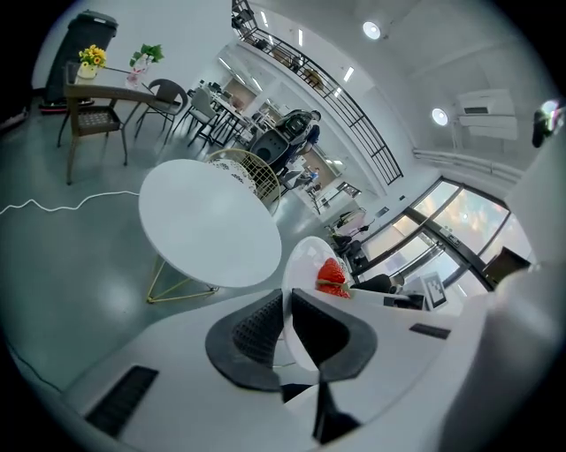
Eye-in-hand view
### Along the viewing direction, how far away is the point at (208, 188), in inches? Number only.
16.8

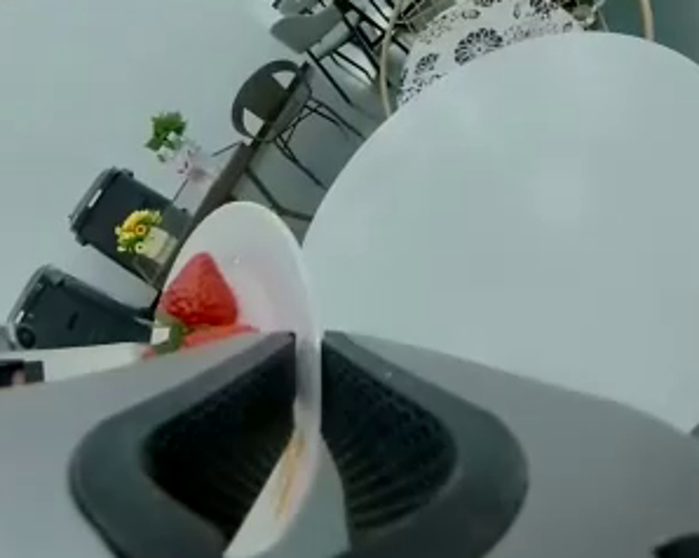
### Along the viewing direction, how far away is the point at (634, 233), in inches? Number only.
9.0

